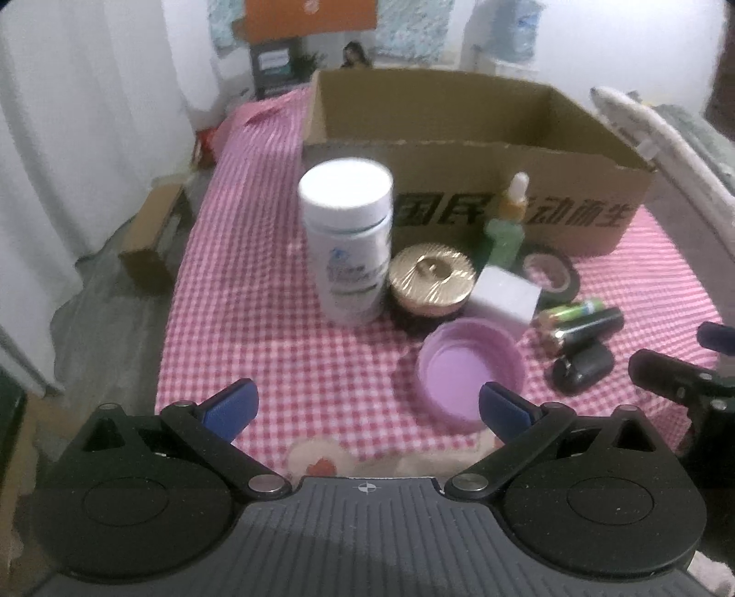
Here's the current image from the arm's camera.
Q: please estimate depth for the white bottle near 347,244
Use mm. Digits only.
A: 177
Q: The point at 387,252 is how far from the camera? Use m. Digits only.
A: 0.199
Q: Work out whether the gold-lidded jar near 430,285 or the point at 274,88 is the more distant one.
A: point at 274,88
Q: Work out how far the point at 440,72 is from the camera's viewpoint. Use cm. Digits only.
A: 32.3
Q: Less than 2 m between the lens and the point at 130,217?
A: yes
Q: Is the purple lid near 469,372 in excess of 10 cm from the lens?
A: yes
